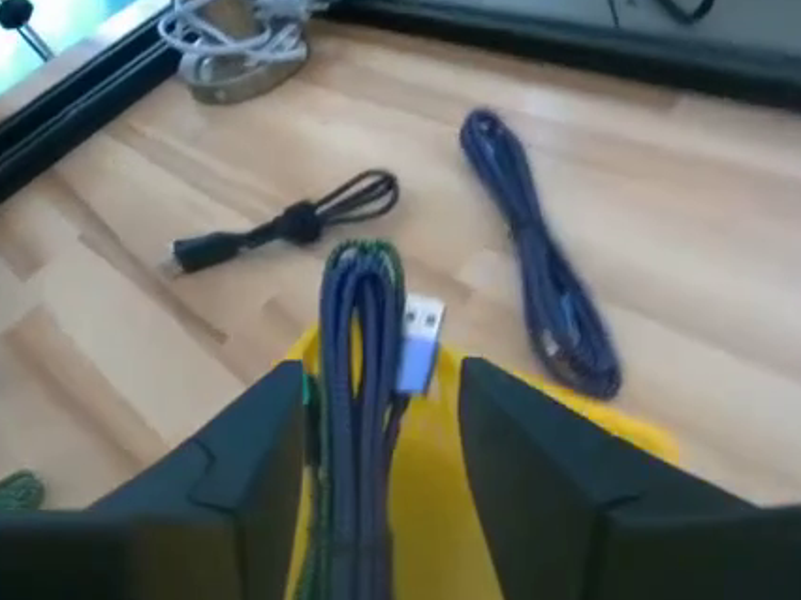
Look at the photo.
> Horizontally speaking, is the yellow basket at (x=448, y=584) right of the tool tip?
yes
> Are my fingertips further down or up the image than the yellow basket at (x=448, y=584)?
In the image, the fingertips appear further up.
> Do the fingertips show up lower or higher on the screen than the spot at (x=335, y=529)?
In the camera image, the fingertips appear higher than the spot at (x=335, y=529).
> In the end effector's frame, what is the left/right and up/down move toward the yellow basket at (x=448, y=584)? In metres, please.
It's 0.027m right and 0.103m down in the gripper's frame.
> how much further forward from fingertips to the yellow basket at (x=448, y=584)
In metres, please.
0.051m more.
